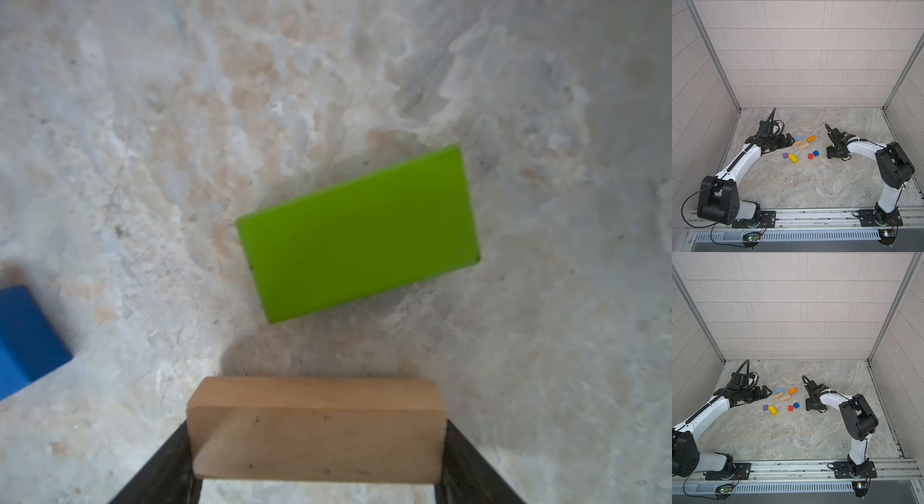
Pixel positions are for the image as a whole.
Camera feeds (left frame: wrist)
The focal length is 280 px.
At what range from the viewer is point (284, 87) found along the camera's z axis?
0.278 feet

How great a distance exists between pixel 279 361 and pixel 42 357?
0.260 feet

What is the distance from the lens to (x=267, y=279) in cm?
7.7

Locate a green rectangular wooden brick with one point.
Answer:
(358, 233)

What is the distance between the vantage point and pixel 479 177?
0.09 meters

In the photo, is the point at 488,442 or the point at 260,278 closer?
the point at 260,278

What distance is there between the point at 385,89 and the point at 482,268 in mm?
59

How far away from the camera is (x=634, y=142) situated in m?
0.09

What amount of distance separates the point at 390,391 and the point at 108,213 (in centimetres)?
10.5

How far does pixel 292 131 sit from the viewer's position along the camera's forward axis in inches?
3.40

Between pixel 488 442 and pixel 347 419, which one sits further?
pixel 488 442

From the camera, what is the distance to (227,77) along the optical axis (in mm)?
84

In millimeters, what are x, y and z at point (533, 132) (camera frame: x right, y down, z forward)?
(56, -31, 87)

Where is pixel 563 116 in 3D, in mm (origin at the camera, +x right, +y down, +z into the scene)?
(64, -35, 87)

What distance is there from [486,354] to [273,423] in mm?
72

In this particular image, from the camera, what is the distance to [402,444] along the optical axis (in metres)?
0.08

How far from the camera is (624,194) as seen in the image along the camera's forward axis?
0.09 metres
